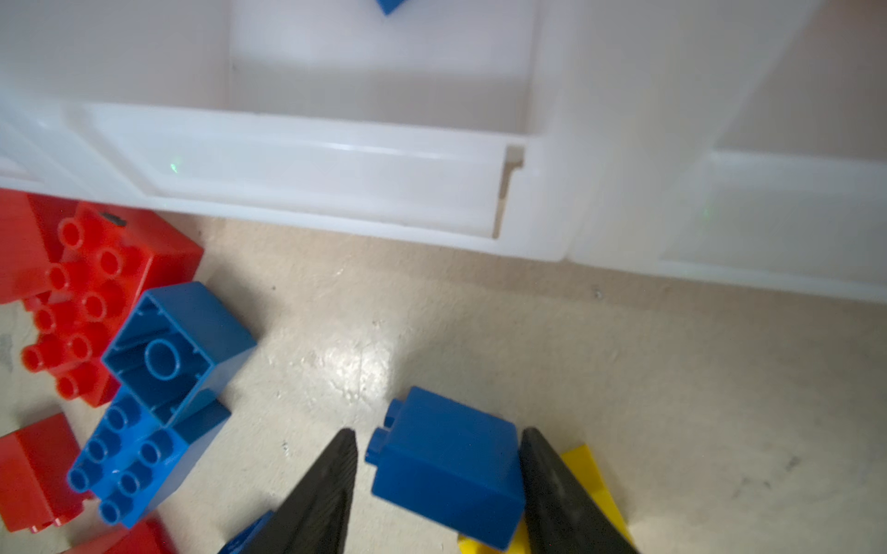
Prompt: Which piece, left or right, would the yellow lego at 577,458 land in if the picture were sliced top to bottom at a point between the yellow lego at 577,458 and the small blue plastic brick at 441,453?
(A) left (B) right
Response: (B)

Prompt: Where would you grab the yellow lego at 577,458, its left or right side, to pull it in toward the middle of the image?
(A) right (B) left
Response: (B)

